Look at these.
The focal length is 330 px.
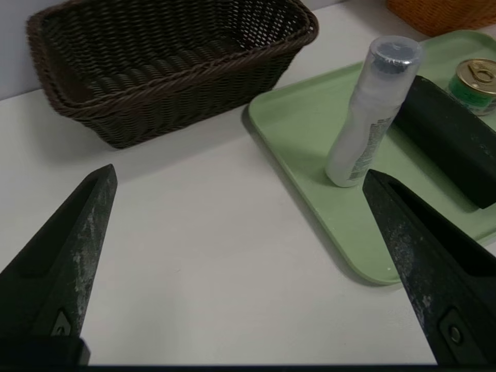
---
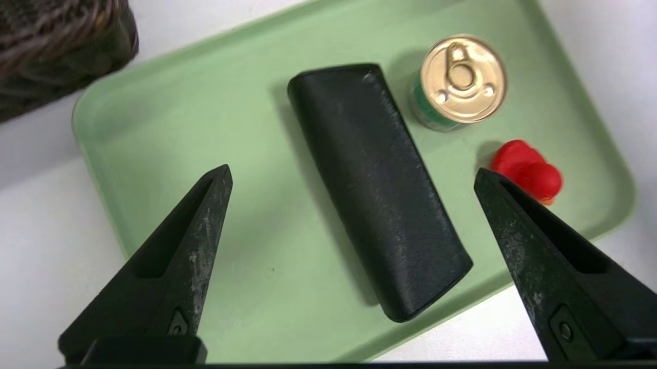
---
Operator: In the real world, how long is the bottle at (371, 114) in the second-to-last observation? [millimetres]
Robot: ~150 millimeters
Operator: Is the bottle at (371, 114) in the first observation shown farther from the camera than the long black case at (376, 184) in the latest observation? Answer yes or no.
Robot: yes
